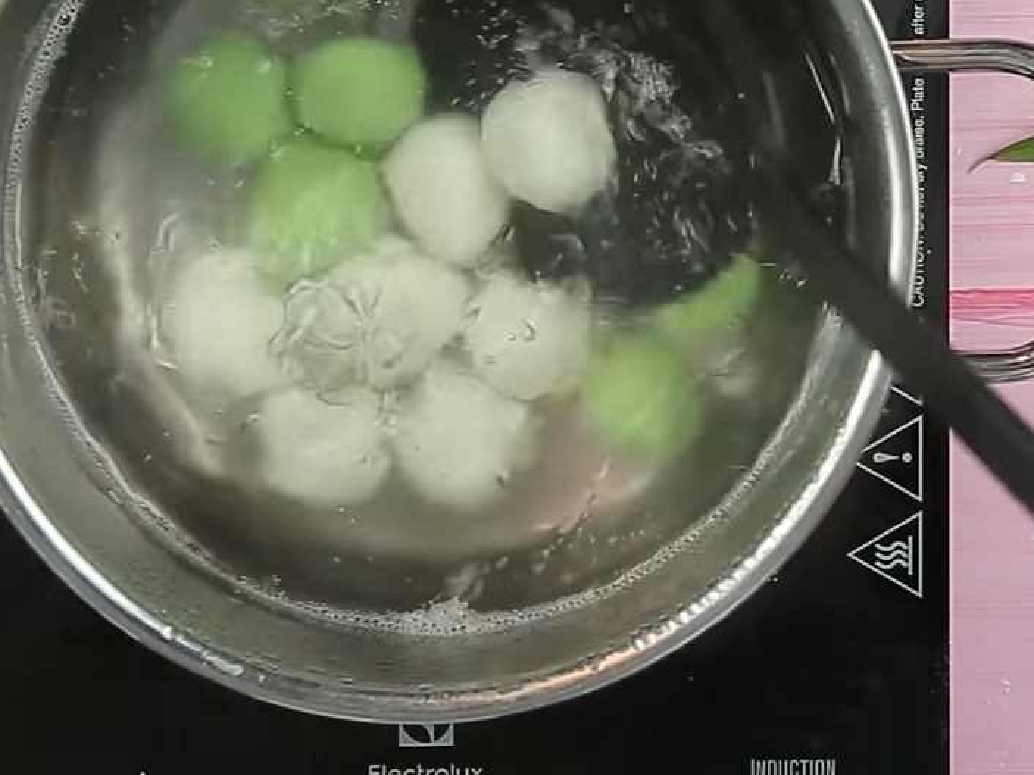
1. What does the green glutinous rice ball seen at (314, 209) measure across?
34 mm.
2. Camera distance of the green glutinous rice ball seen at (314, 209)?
556 mm.
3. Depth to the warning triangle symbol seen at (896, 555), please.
547 mm.
